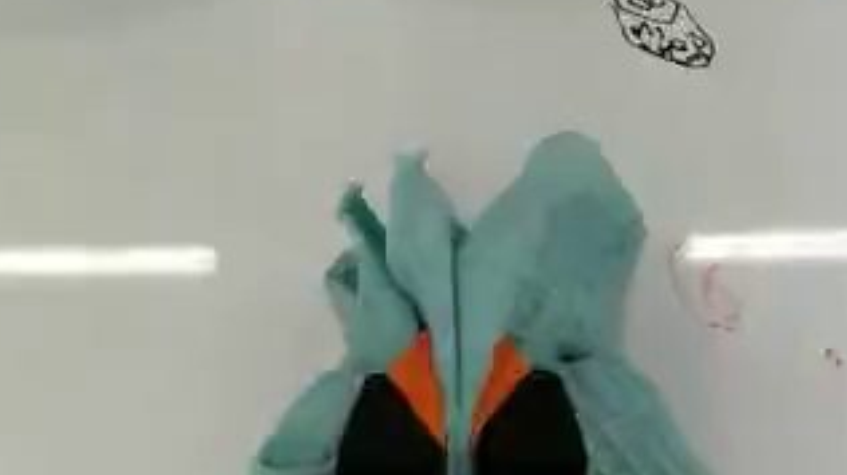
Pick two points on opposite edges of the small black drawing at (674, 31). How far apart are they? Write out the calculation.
Physical span ≈ 7.2 cm
Endpoints: (608, 1), (713, 49)
Span in pixels = √((713 − 608)² + (49 − 1)²) = 115 px
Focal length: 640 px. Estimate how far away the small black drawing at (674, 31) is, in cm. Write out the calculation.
Distance from the camera = focal length × physical span ÷ span in pixels = 640 × 7.2 ÷ 115 = 40.1 cm
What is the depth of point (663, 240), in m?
0.338
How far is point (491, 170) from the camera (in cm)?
36.3
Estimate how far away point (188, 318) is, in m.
0.339
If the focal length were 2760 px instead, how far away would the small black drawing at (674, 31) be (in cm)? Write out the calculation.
Distance from the camera = focal length × physical span ÷ span in pixels = 2760 × 7.2 ÷ 115 = 172.8 cm
